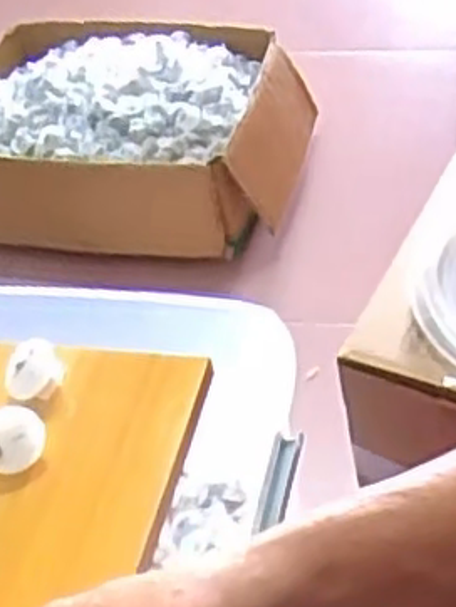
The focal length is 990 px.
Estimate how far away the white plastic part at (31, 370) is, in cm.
55.2
